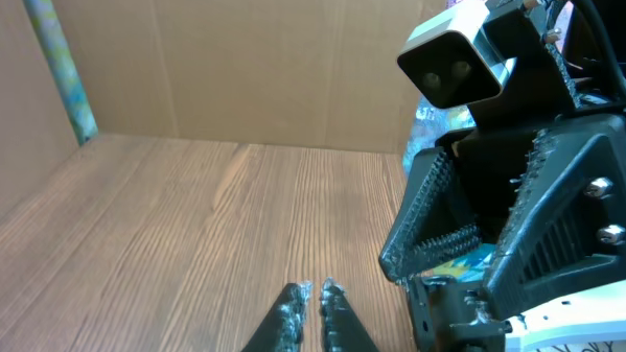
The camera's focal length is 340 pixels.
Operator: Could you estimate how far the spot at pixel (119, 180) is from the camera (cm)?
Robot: Approximately 75.5 cm
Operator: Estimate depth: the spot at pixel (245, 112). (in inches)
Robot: Approximately 33.3 in
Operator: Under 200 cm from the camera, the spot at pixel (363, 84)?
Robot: Yes
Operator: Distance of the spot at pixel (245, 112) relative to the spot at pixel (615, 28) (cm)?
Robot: Approximately 75.3 cm
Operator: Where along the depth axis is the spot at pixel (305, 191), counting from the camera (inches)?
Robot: Approximately 29.9 in
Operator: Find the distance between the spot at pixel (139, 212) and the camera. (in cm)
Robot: Approximately 67.8 cm
